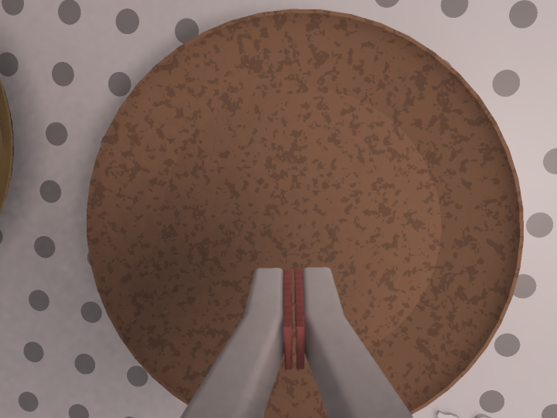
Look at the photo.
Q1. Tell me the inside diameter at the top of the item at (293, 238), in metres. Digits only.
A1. 0.215

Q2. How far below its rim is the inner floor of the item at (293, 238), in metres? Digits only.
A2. 0.022

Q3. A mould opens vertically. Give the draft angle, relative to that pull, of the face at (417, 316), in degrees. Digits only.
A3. 63

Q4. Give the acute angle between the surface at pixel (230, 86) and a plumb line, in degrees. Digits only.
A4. 61

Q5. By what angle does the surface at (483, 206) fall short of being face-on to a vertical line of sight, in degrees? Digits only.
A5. 34

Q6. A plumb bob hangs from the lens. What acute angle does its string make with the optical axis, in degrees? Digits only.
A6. 10

